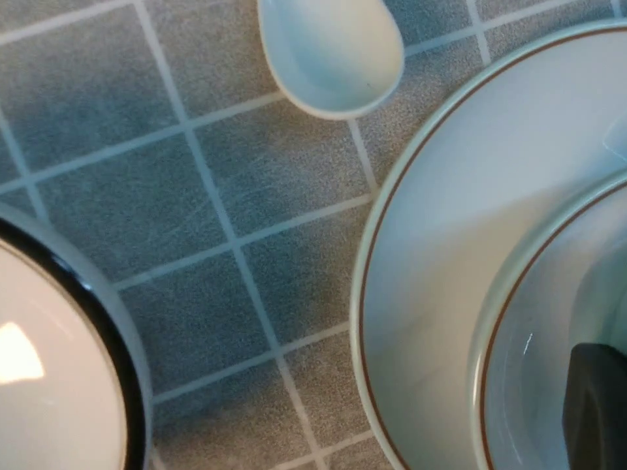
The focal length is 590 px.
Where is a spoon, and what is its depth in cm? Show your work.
Location: (331, 55)
Edge pixels: (266, 60), (404, 60)
Apparent size = 404 - 266 = 138 px
Physical size ~ 3.7 cm
Distance from the camera = focal length * physical size / apparent size = 590 * 3.7 / 138 = 15.8 cm
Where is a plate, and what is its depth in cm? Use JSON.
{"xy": [465, 164], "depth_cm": 17.4}
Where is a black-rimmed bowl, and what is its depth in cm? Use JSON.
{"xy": [41, 365], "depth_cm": 14.5}
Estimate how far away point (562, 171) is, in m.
0.182
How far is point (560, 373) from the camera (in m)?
0.183
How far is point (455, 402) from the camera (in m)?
0.190
